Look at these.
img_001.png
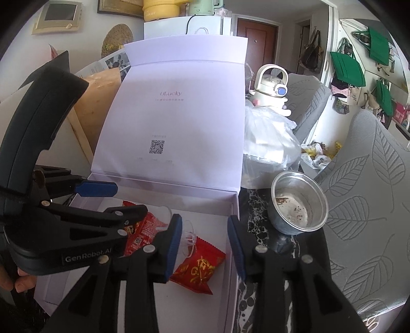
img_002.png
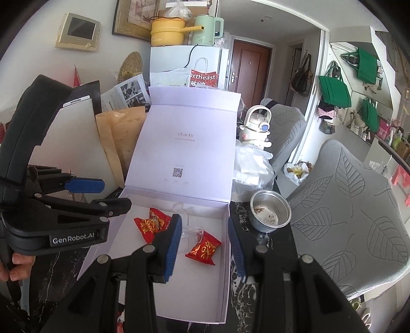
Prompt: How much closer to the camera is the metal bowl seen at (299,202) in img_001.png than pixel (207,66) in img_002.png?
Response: 56.8 centimetres

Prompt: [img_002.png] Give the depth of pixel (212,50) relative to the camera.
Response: Around 72.9 centimetres

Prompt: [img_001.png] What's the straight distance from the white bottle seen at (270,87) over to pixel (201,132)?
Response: Around 25.2 centimetres

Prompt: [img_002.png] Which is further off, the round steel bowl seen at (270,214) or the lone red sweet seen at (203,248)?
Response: The round steel bowl

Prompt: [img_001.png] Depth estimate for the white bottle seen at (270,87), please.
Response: Around 30.8 centimetres

